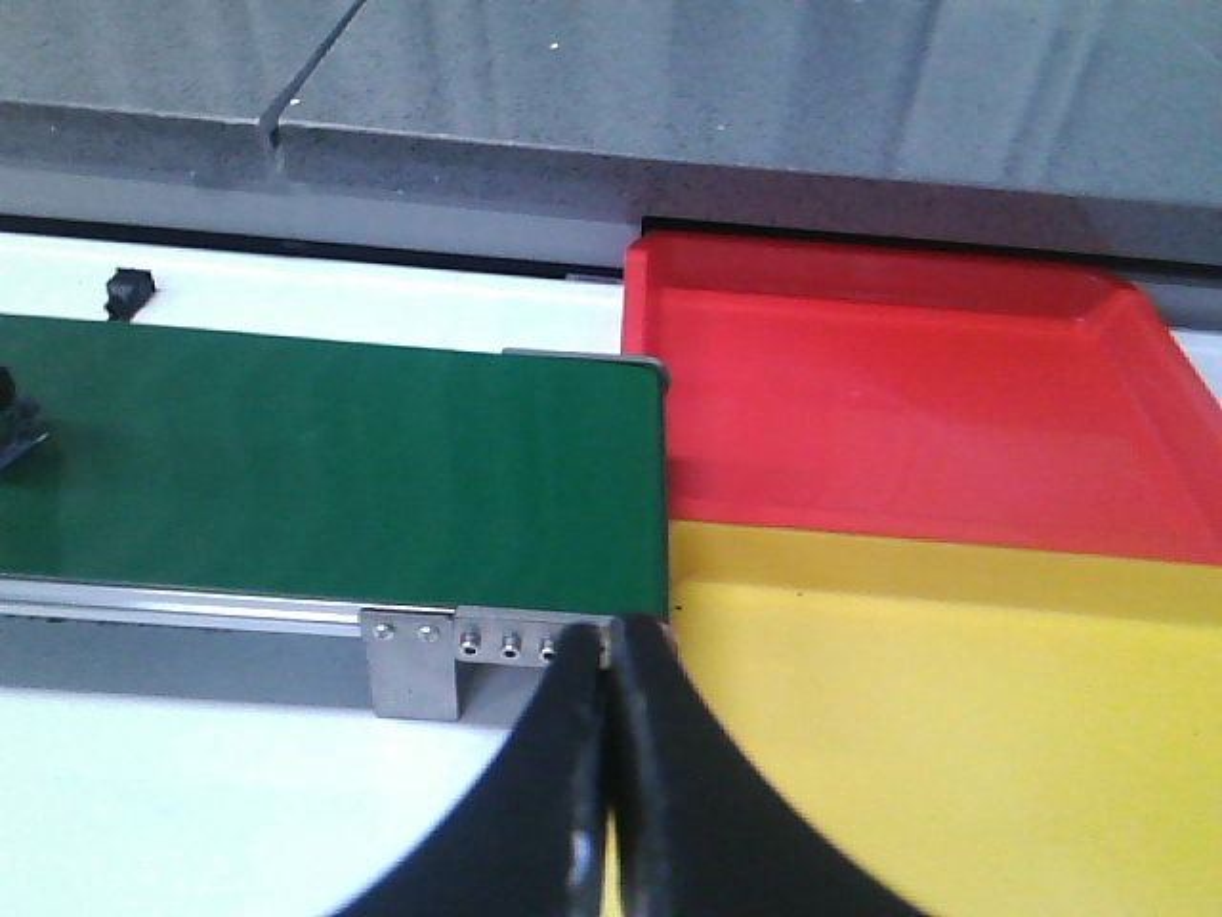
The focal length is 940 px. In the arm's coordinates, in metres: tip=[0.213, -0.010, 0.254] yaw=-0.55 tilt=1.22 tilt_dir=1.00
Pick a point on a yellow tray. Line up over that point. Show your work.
Yellow tray: at (990, 721)
Where the gripper would land: below the image
Gap right in the image ≈ 0.165 m
Gap up in the image ≈ 0.154 m
Image right, in the arm's axes = (cos(yaw), sin(yaw)) = (cos(-0.55), sin(-0.55)) = (0.853, -0.523)
Image up, in the arm's axes = (-sin(yaw), cos(yaw)) = (0.523, 0.853)
Move = gap right * image right + gap up * image up = 0.165 * (0.853, -0.523) + 0.154 * (0.523, 0.853) = (0.221, 0.045) m
Target = tip + move = (0.213, -0.010) + (0.221, 0.045) = (0.434, 0.035) m
Length of the move = sqrt(0.221^2 + 0.045^2) = 0.226 m
Lined up before moving (within 0.02 m)? 0.226 >= 0.02, so no
